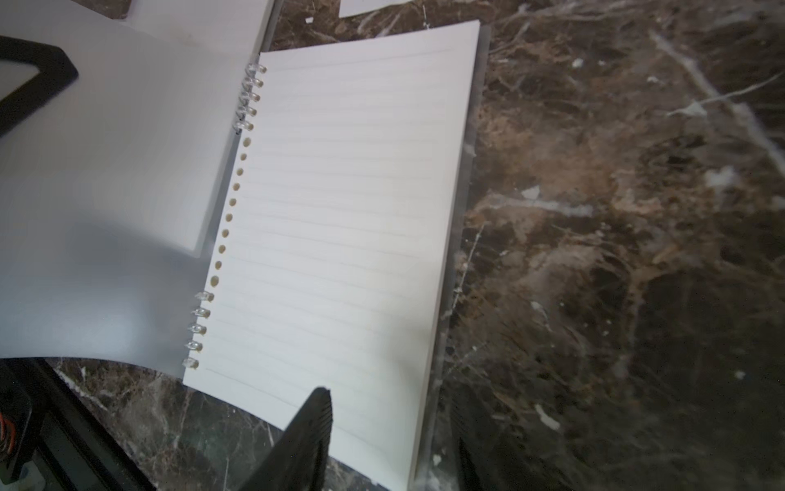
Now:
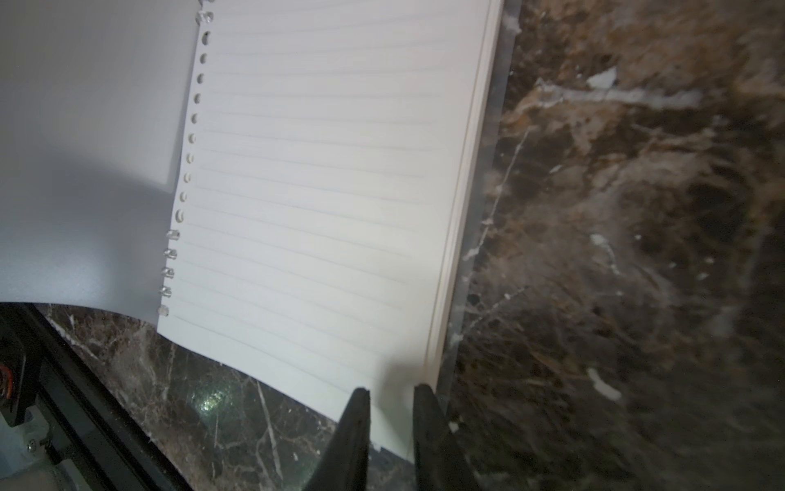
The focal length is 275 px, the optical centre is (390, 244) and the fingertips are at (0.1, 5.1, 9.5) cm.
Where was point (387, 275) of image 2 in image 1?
[384, 333]
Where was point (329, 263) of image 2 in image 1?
[335, 321]
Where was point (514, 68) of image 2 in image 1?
[472, 180]
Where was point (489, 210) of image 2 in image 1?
[459, 281]
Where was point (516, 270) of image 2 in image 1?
[480, 328]
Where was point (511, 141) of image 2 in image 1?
[472, 231]
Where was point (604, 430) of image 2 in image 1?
[550, 454]
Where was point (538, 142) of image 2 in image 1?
[491, 233]
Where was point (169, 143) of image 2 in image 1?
[199, 219]
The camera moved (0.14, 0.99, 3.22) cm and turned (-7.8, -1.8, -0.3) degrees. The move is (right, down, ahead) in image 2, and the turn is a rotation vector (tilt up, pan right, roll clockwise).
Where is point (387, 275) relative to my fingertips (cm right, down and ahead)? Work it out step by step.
Match in image 1: (384, 333)
Lens distortion: small, but non-square pixels can throw off triangulation
Estimated depth ≈ 10.5 cm
Right of the camera = (x - centre x) · depth / focal length = (387 - 390) · 10.5 / 275 = -0.1 cm
Down from the camera = (y - centre y) · depth / focal length = (275 - 244) · 10.5 / 275 = 1.2 cm
Offset = (right, down, depth) - fingertips = (-0.1, 1.2, 10.5) - (0.1, 5.1, 9.5) = (-0.2, -3.9, 1.0) cm
Between the fingers? no
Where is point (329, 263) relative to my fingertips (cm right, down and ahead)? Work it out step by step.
Match in image 1: (335, 321)
Lens distortion: small, but non-square pixels can throw off triangulation
Estimated depth ≈ 11.5 cm
Right of the camera = (x - centre x) · depth / focal length = (329 - 390) · 11.5 / 275 = -2.6 cm
Down from the camera = (y - centre y) · depth / focal length = (263 - 244) · 11.5 / 275 = 0.8 cm
Offset = (right, down, depth) - fingertips = (-2.6, 0.8, 11.5) - (0.1, 5.1, 9.5) = (-2.7, -4.3, 2.0) cm
Between the fingers? no
